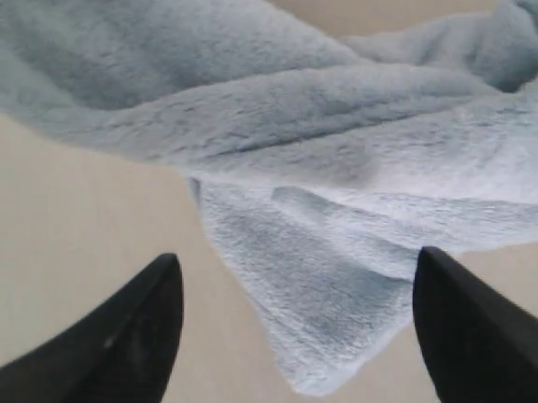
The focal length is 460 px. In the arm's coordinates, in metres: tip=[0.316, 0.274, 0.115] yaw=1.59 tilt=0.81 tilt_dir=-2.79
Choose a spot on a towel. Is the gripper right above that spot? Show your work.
Towel: at (482, 174)
Where the gripper would land: (363, 314)
Offset right in the picture ≈ 0.055 m
Offset up in the picture ≈ 0.045 m
Picture right, in the arm's axes = (cos(yaw), sin(yaw)) = (cos(1.59), sin(1.59)) = (-0.019, 1.000)
Picture up, in the arm's axes = (-sin(yaw), cos(yaw)) = (-1.000, -0.019)
Move = offset right × picture right + offset up × picture up = 0.055 × (-0.019, 1.000) + 0.045 × (-1.000, -0.019) = (-0.046, 0.054) m
New position = tip + move = (0.316, 0.274) + (-0.046, 0.054) = (0.270, 0.328) m
Length of the move = √((-0.046)² + 0.054²) = 0.071 m
Lined up (within 0.02 m)? 0.071 ≥ 0.02, so no
